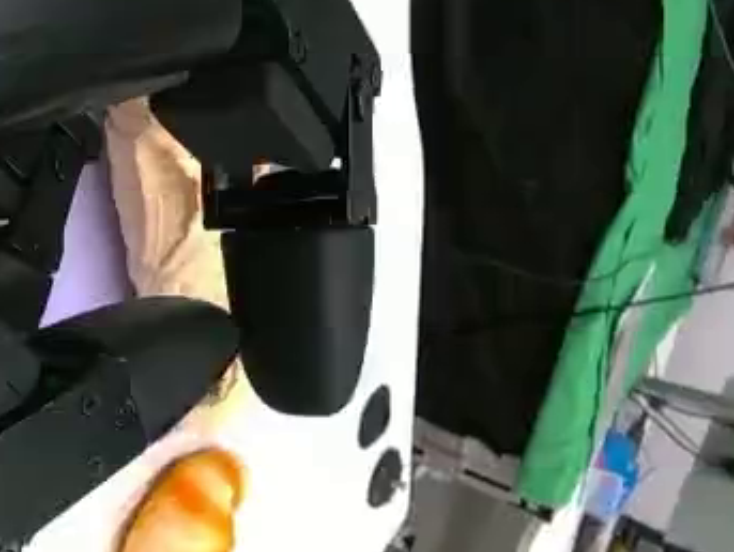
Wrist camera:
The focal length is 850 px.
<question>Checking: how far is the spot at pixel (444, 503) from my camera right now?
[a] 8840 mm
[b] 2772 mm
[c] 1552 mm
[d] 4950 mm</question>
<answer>c</answer>
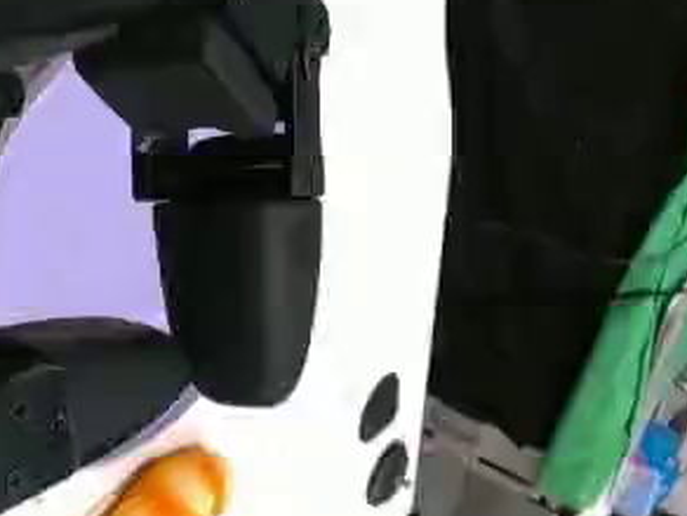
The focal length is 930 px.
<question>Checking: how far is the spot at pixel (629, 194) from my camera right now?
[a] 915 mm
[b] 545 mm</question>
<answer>a</answer>
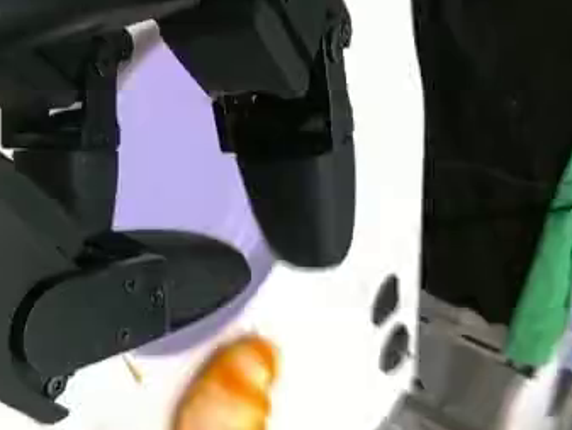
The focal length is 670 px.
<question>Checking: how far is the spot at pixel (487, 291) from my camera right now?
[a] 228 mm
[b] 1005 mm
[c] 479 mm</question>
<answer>b</answer>
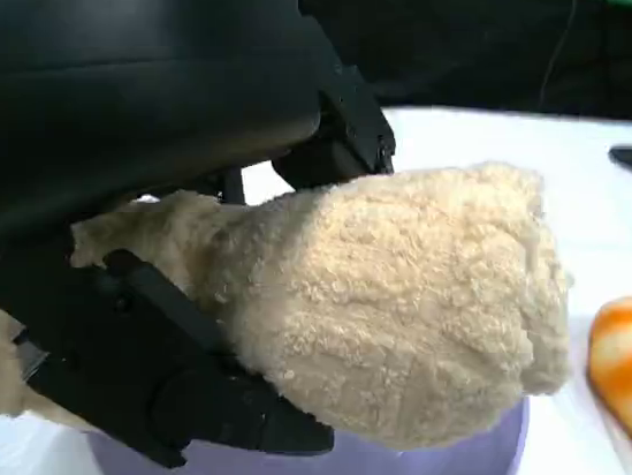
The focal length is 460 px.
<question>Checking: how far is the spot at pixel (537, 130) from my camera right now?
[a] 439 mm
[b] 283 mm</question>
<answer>a</answer>
